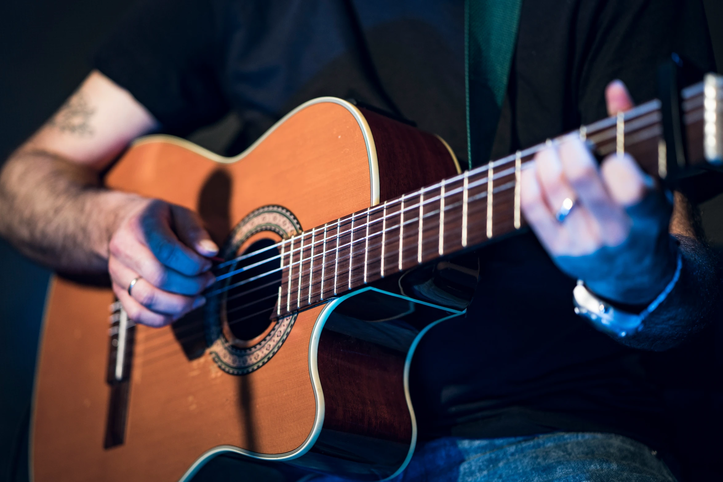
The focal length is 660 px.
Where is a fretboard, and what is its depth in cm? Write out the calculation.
Position in the image: (452, 213)
Edge pixels: (281, 285), (701, 109)
Size in pixels = √((701 - 281)² + (285 - 109)²) = 455 px
Physical size ≈ 33.9 cm
Distance = focal length · physical size / size in pixels = 660 · 33.9 / 455 = 49.2 cm
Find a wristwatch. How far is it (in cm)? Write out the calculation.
Position in the image: (614, 314)
Edge pixels: (578, 314), (674, 287)
Size in pixels = √((674 - 578)² + (314 - 287)²) = 100 px
Physical size ≈ 6.8 cm
Distance = focal length · physical size / size in pixels = 660 · 6.8 / 100 = 44.9 cm
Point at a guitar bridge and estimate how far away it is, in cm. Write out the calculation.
Position in the image: (118, 373)
Edge pixels: (115, 446), (119, 301)
Size in pixels = √((119 - 115)² + (446 - 301)²) = 145 px
Physical size ≈ 17.1 cm
Distance = focal length · physical size / size in pixels = 660 · 17.1 / 145 = 77.8 cm
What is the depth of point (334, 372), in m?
0.578
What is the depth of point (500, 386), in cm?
64.4
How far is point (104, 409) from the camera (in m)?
0.780
